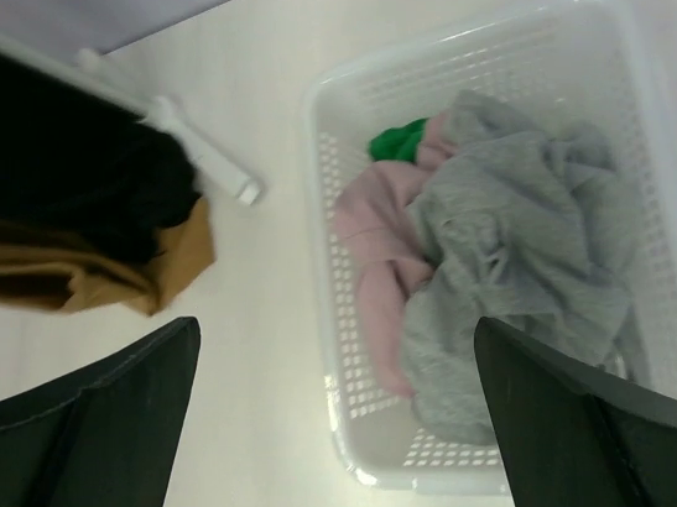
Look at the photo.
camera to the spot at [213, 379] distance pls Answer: ~55.0 centimetres
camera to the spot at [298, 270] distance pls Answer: ~52.8 centimetres
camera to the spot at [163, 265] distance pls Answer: ~57.8 centimetres
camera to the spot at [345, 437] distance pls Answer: ~37.4 centimetres
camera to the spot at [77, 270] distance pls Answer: ~44.2 centimetres
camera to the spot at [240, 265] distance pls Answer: ~55.7 centimetres
